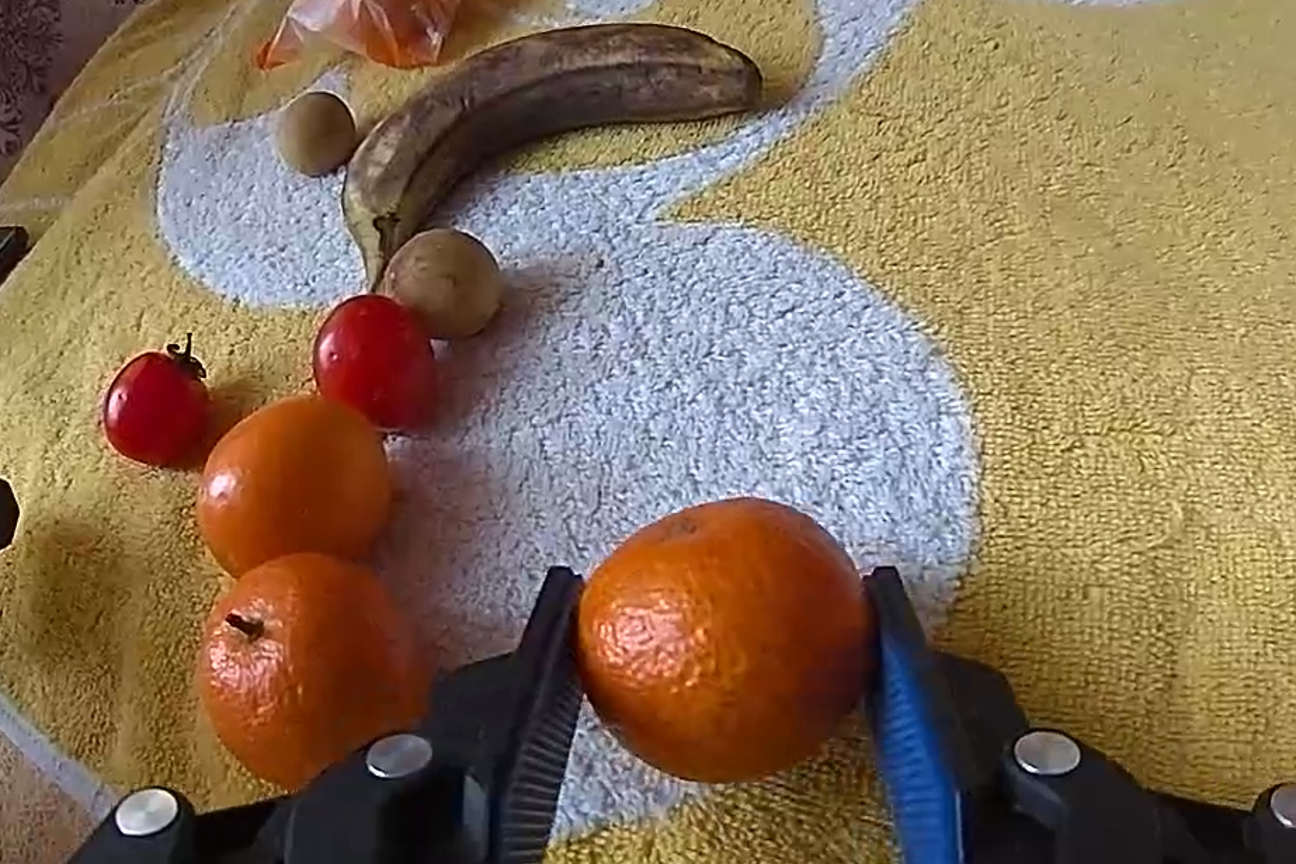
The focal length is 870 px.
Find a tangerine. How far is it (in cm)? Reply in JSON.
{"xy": [728, 625], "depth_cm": 9.8}
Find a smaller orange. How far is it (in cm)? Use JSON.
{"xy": [306, 670], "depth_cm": 11.1}
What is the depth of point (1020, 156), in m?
0.20
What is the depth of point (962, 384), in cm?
16.0
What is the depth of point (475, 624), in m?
0.15
